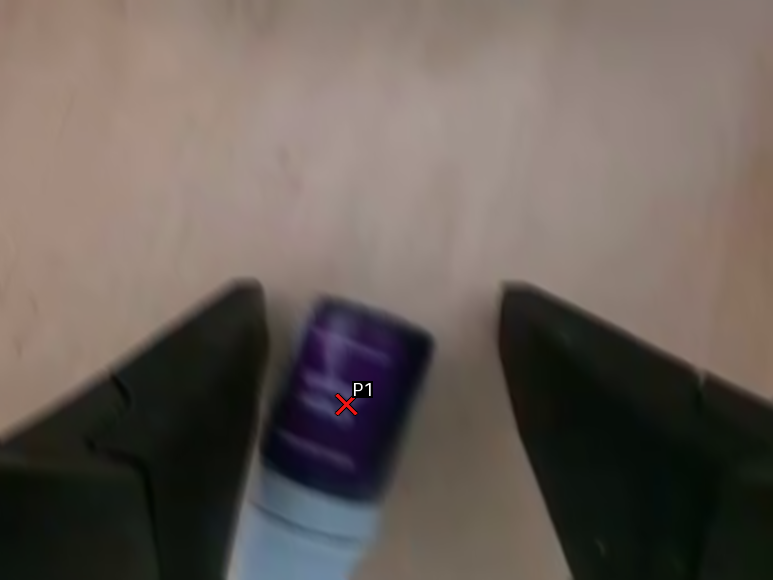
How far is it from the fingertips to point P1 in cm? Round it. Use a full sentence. Right now, point P1 is 2 centimeters from the gripper tips.
